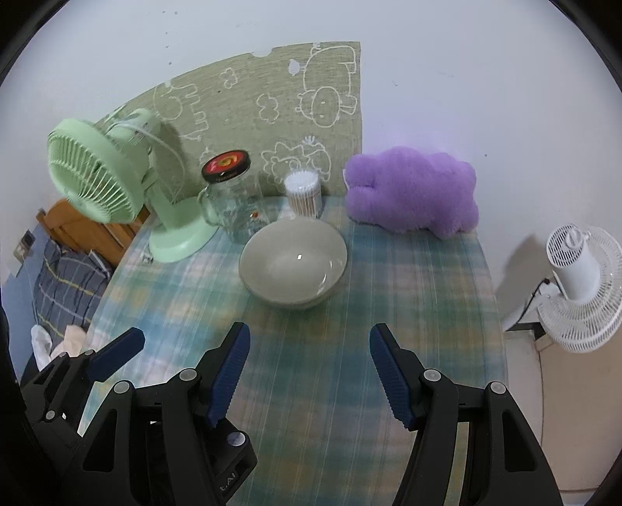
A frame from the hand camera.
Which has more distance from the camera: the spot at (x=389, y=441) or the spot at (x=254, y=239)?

The spot at (x=254, y=239)

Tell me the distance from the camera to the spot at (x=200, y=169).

16.7 in

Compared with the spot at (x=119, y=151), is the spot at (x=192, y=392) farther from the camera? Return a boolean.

False

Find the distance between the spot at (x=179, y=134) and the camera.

14.1 in

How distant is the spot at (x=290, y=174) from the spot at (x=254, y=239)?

5.5 in

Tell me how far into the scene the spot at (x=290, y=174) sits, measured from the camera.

14.4 in

